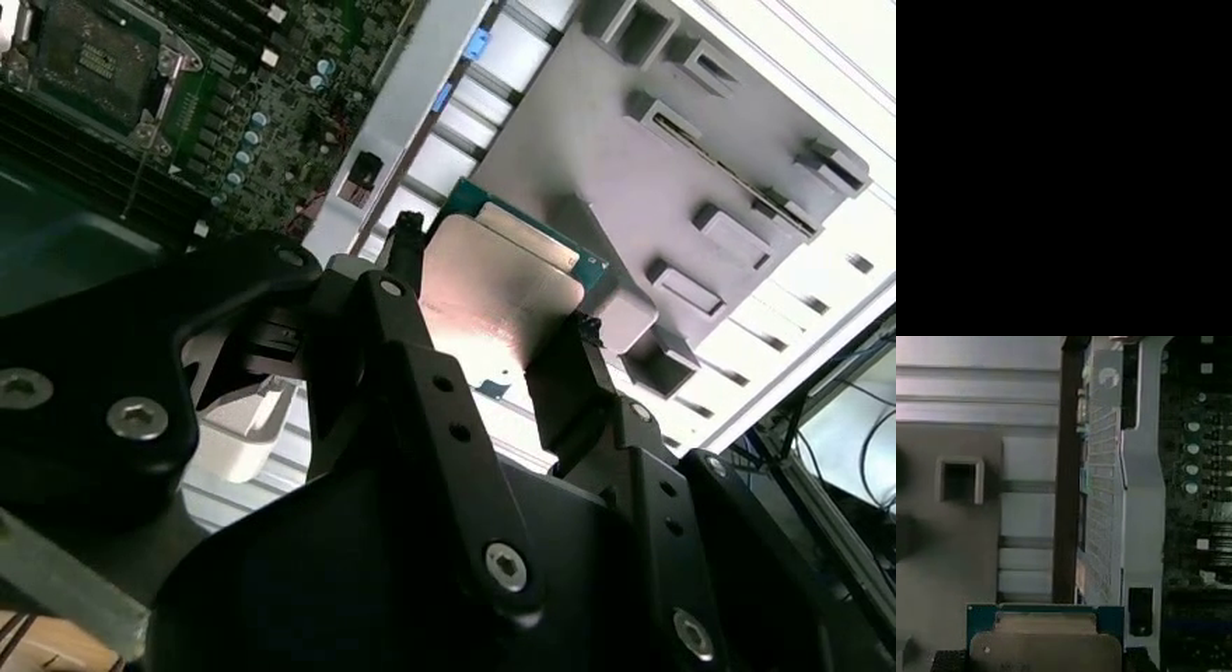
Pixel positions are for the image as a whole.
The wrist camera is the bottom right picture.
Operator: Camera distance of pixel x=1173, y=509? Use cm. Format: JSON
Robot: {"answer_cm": 37.7}
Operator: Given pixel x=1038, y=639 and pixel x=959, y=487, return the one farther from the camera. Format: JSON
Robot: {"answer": "pixel x=959, y=487"}
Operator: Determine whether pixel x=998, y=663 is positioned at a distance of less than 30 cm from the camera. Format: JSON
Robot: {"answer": true}
